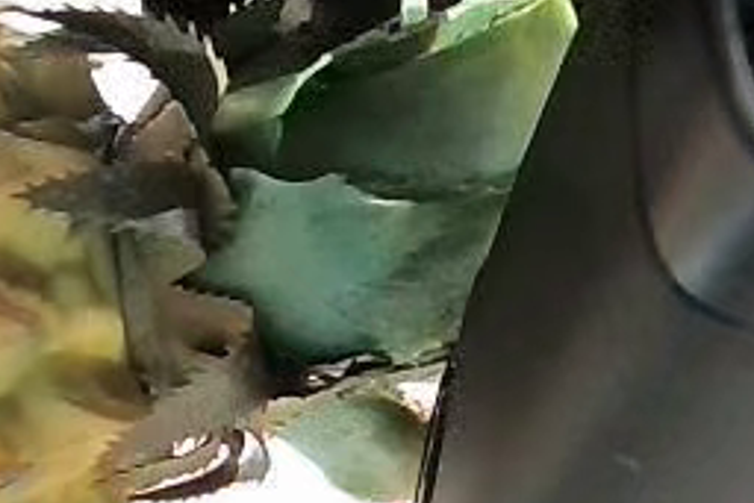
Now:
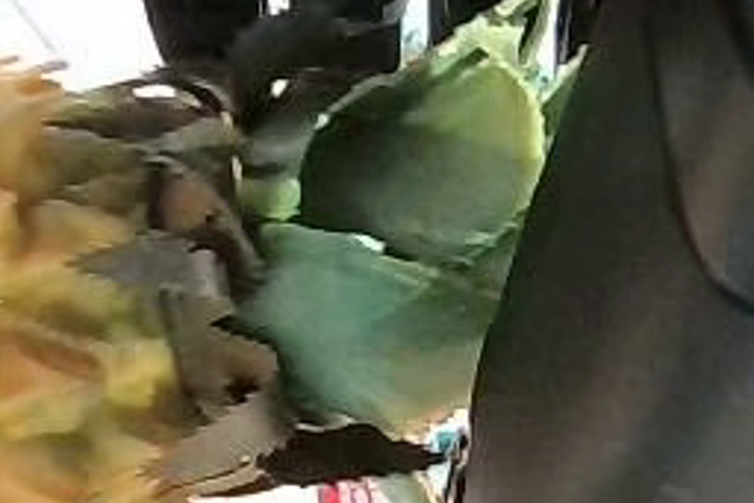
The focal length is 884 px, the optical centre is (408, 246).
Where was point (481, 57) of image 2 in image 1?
moved
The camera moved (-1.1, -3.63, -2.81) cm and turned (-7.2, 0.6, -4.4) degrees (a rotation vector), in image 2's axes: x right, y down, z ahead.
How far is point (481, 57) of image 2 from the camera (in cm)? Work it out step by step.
In image 1: it moved, so can't triangulate
Depth ≈ 9.3 cm
